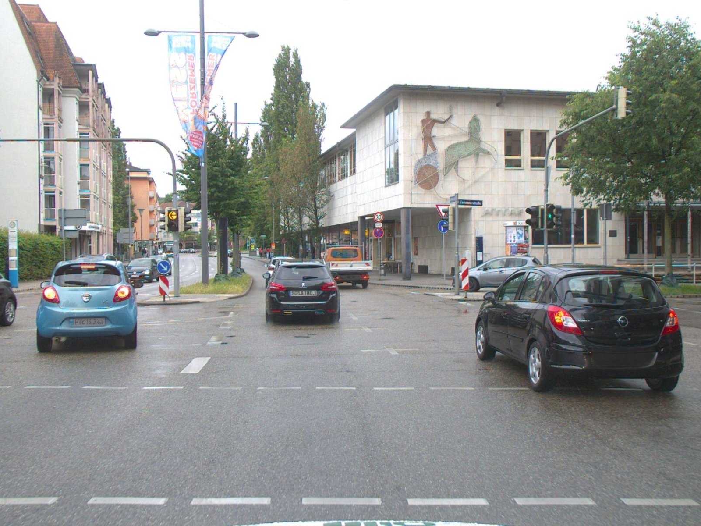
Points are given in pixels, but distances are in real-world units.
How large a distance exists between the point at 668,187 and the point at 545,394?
19.4 metres

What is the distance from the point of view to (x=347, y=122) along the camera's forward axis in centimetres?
4723

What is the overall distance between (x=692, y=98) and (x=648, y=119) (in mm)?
1492

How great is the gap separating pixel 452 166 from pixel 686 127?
632 inches

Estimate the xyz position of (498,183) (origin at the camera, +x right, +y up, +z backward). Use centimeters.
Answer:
(834, 428, -3994)

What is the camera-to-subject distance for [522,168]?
132ft

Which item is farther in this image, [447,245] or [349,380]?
[447,245]

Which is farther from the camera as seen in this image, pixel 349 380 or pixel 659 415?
pixel 349 380

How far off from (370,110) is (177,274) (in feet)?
68.8

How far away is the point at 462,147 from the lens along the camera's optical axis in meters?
39.4

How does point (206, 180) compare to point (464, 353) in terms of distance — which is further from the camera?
point (206, 180)

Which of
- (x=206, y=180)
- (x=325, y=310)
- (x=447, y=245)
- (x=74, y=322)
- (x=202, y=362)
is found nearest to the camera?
(x=202, y=362)

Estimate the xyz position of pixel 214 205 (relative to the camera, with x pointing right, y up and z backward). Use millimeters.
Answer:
(-6109, 2468, -31593)

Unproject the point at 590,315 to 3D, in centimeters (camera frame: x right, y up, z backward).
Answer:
(264, -55, -781)

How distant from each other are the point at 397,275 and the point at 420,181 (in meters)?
7.11

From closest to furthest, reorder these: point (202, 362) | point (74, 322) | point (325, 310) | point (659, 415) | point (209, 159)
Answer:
point (659, 415), point (202, 362), point (74, 322), point (325, 310), point (209, 159)

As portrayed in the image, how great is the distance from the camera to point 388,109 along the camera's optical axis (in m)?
41.7

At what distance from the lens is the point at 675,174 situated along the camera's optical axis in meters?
23.9

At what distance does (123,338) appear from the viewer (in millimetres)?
11967

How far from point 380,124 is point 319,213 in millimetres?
27768

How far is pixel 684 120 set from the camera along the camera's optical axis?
25.7m

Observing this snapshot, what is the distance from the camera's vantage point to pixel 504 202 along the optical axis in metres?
40.0

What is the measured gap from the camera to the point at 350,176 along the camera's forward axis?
5743 cm
